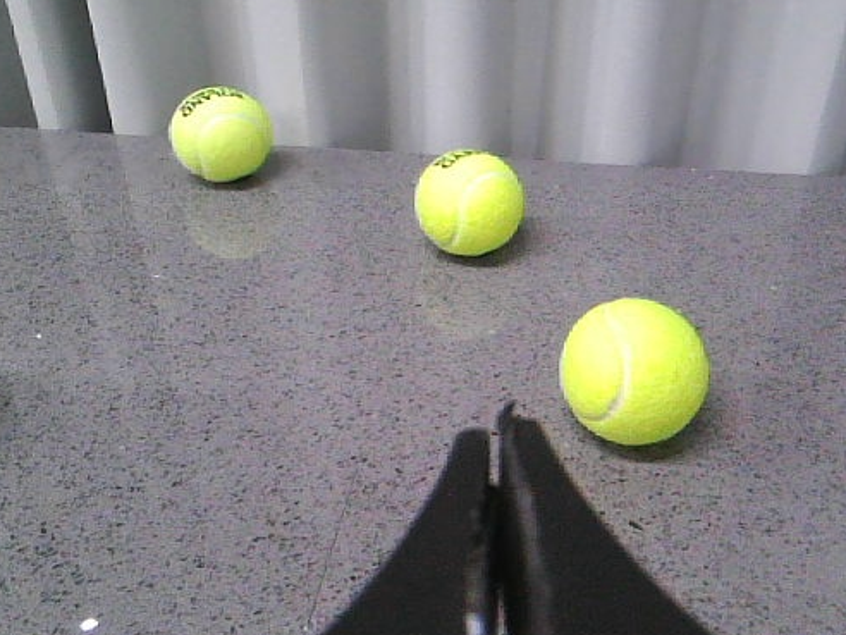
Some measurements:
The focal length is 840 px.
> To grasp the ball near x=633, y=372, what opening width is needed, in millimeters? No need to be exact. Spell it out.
sixty-eight millimetres
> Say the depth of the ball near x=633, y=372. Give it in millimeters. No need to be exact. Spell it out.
three hundred sixty-five millimetres
